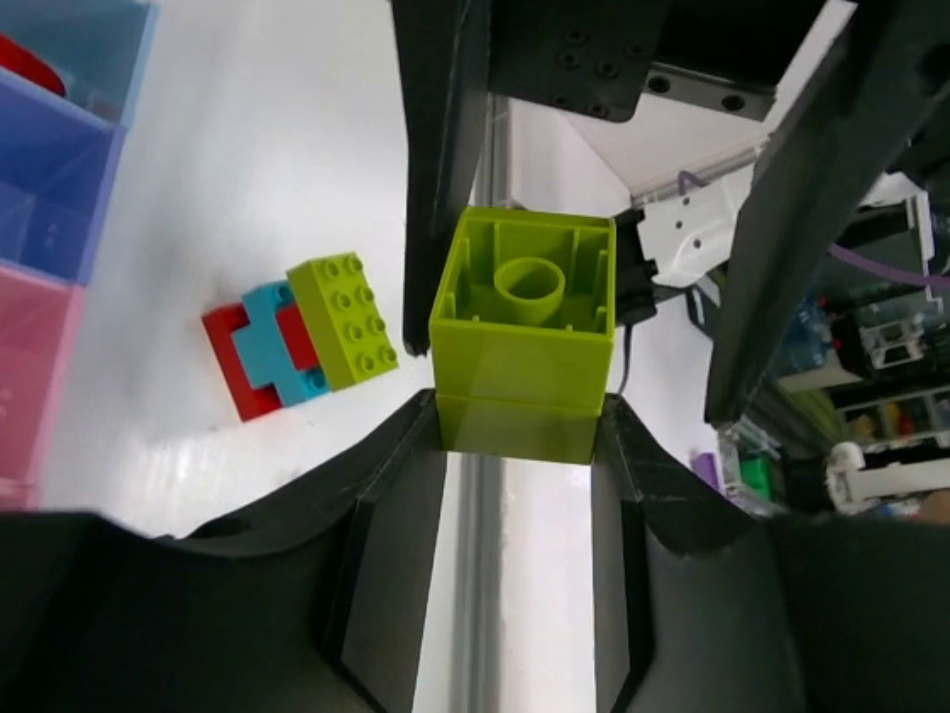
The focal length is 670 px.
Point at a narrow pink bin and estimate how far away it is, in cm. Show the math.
Pixel: (36, 310)
Opposite edges: (38, 278), (38, 485)
Apparent span = 485 - 278 = 207 px
Physical span ≈ 7.4 cm
Distance = focal length * physical span / apparent span = 670 * 7.4 / 207 = 24.0 cm
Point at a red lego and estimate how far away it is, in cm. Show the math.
Pixel: (292, 327)
Opposite edges: (284, 307), (309, 370)
Apparent span = sqrt((309 - 284)^2 + (370 - 307)^2) = 68 px
Physical span ≈ 3.4 cm
Distance = focal length * physical span / apparent span = 670 * 3.4 / 68 = 33.5 cm
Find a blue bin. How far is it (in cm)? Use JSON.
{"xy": [55, 7], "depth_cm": 29.8}
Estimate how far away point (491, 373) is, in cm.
12.3
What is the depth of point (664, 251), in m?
0.523
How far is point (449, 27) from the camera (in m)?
0.117
